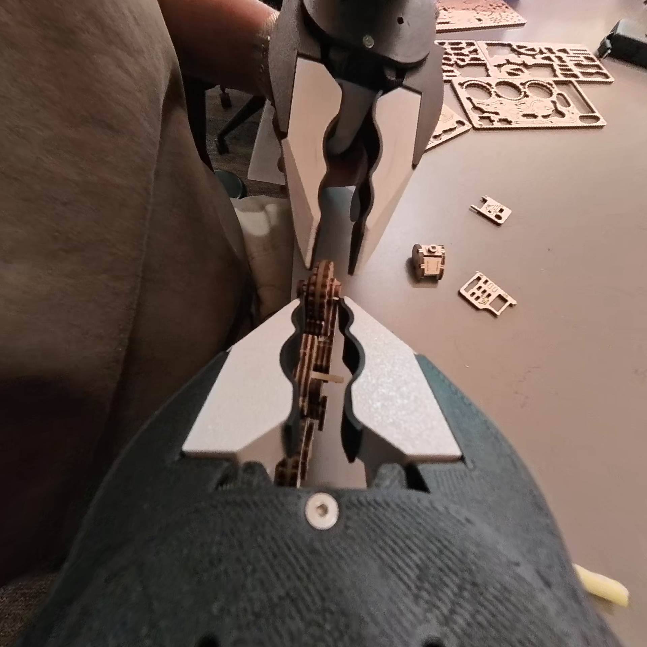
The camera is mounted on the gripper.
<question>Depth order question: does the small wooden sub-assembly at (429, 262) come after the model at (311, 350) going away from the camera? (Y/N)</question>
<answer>Y.</answer>
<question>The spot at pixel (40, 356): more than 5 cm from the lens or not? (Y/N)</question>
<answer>Y.</answer>
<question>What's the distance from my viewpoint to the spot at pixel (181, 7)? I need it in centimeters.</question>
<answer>The distance from the camera to the spot at pixel (181, 7) is 21.2 cm.</answer>
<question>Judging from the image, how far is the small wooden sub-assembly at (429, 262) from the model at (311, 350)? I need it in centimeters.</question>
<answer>The direct distance between the small wooden sub-assembly at (429, 262) and the model at (311, 350) works out to 13.2 cm.</answer>
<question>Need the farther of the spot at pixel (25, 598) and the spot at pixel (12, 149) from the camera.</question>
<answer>Between the spot at pixel (25, 598) and the spot at pixel (12, 149), the one lying at greater depth is the spot at pixel (25, 598).</answer>
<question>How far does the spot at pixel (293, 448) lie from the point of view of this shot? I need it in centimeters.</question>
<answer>In this image, the depth of the spot at pixel (293, 448) is roughly 7.6 cm.</answer>
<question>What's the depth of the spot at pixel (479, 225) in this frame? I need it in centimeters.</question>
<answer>In camera coordinates, the spot at pixel (479, 225) has a depth of 25.0 cm.</answer>
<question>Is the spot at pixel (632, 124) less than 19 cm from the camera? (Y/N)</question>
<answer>N.</answer>
